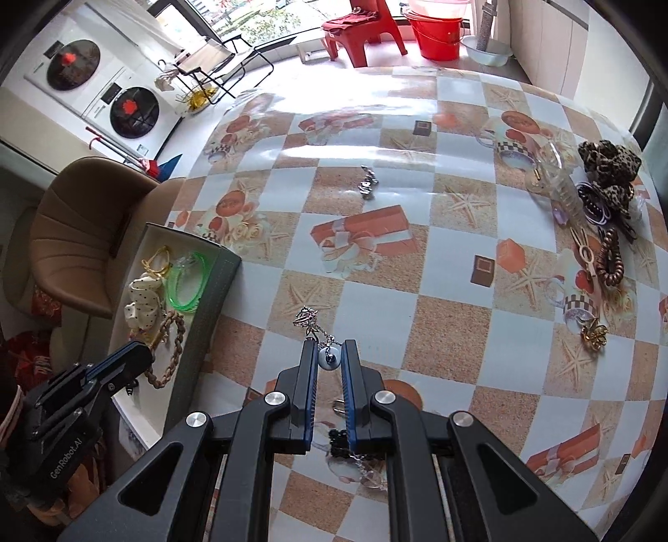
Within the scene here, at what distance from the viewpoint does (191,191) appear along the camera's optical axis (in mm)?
361

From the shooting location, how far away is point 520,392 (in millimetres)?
153

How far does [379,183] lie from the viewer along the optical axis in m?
0.246

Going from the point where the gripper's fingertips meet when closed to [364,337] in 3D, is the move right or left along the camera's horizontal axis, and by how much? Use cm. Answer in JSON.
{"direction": "right", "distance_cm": 3.0}

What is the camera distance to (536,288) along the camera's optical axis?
0.554 ft

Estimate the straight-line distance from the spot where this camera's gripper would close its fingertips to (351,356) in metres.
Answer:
0.026

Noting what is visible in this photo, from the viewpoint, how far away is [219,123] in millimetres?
398

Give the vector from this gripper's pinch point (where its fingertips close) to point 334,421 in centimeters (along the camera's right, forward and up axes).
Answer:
(0.5, 7.2, -8.3)

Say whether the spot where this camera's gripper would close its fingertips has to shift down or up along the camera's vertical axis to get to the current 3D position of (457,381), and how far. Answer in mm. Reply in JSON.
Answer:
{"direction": "down", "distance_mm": 41}

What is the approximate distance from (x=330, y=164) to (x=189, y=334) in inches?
9.58

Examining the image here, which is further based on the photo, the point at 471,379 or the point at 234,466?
the point at 471,379

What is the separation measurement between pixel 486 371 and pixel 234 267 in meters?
0.269

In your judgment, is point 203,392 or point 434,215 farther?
point 203,392

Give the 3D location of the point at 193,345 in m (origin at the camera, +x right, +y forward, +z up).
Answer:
(-0.145, 0.246, -0.066)

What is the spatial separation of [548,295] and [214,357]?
344 mm

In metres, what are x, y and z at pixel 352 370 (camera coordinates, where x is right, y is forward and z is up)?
(0.010, 0.095, -0.033)

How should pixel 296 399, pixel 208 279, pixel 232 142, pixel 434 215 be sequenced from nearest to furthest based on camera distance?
pixel 296 399 < pixel 434 215 < pixel 208 279 < pixel 232 142

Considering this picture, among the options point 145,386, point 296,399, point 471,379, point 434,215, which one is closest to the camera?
point 296,399

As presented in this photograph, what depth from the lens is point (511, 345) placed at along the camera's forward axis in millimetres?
167

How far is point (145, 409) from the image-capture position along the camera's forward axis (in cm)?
28.2

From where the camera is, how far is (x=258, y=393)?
233 mm

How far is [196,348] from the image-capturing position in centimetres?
25.1

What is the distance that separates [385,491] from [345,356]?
6.63 inches

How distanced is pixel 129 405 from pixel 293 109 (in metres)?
0.535

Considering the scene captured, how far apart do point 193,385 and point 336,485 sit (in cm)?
19.3

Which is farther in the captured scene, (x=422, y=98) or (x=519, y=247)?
(x=422, y=98)

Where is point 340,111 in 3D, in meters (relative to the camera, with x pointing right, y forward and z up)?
(0.017, 0.290, 0.235)
